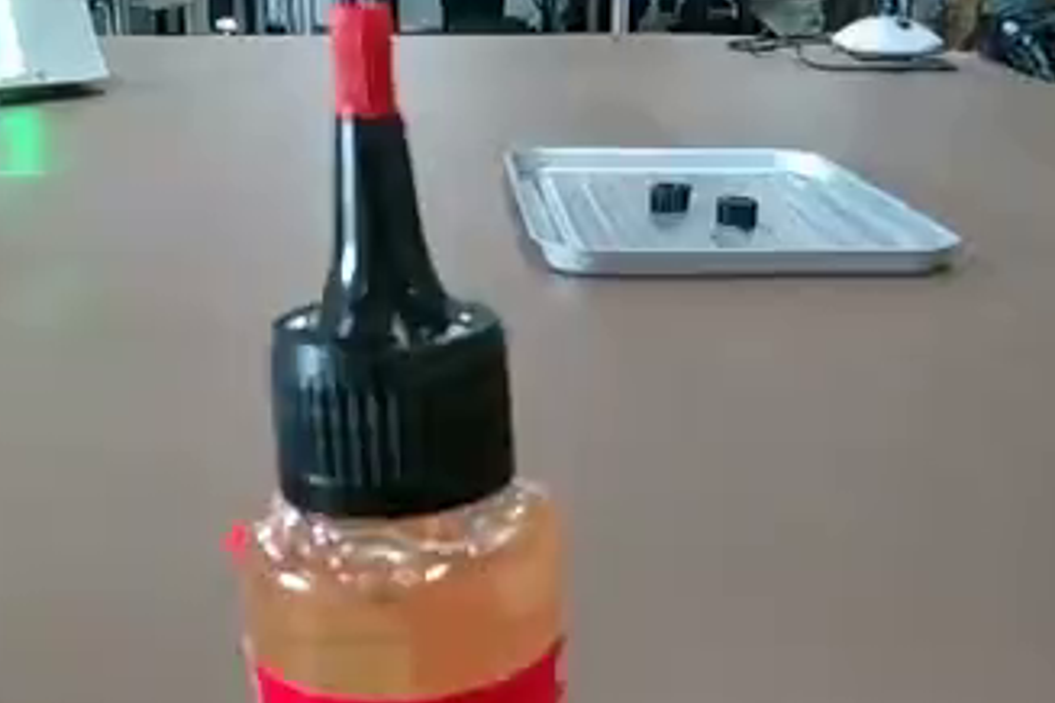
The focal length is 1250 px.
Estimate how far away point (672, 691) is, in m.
0.258
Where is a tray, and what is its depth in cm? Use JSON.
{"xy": [585, 198], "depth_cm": 69.6}
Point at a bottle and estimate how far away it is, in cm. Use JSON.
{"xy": [398, 575], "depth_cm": 11.1}
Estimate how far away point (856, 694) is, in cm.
25.8
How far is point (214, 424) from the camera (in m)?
0.393
